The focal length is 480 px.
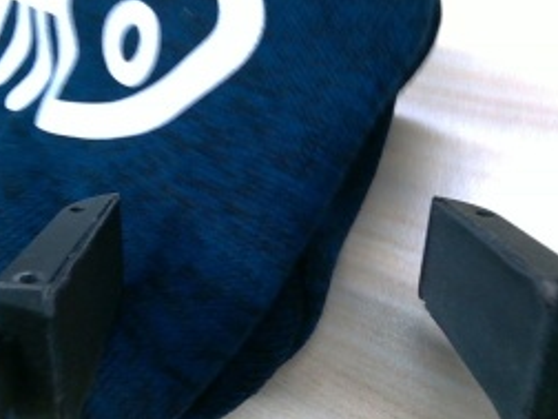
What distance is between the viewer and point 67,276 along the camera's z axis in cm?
6.8

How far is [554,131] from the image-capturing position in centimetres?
13.7

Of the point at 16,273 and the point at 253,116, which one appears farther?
the point at 253,116

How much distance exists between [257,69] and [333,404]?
3.42 inches

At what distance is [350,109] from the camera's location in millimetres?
110

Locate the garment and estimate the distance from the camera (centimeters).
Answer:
(122,178), 10.9 centimeters

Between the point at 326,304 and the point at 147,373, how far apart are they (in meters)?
0.06

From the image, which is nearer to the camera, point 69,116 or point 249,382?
point 249,382

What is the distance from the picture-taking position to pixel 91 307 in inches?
3.06

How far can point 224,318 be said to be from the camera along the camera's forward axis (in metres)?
0.09

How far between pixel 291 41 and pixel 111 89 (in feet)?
0.17

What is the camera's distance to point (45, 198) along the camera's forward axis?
116 millimetres

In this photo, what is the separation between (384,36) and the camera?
11.1cm

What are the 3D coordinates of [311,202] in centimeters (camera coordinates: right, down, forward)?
(0.7, -0.2, 10.9)

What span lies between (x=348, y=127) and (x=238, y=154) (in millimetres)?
26

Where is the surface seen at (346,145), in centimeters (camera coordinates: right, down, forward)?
(1.5, -1.5, 11.0)

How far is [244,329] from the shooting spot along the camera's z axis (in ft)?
0.30
